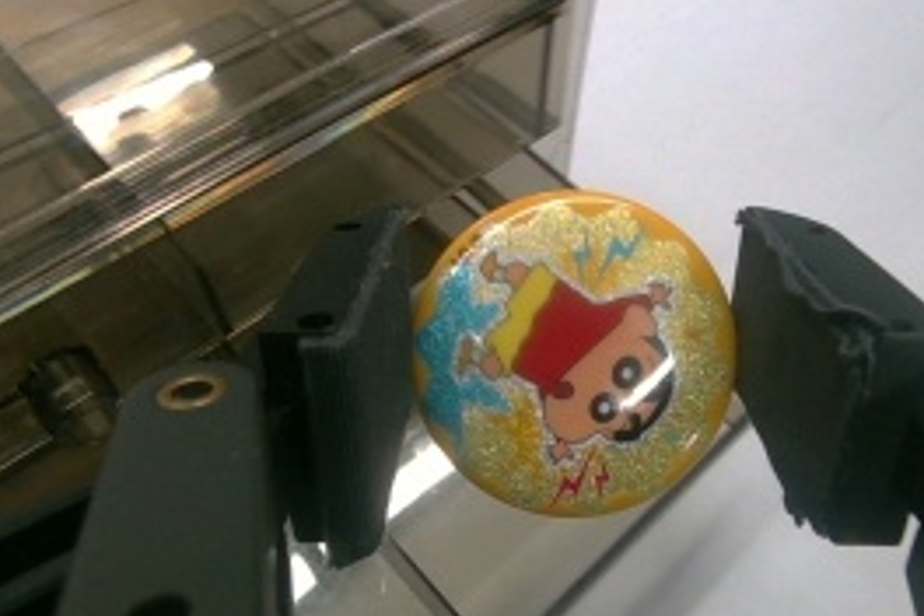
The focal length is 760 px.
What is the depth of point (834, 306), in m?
0.084
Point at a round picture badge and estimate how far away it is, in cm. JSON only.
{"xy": [575, 348], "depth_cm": 9.4}
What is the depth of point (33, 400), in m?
0.098
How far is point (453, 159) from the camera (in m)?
0.140
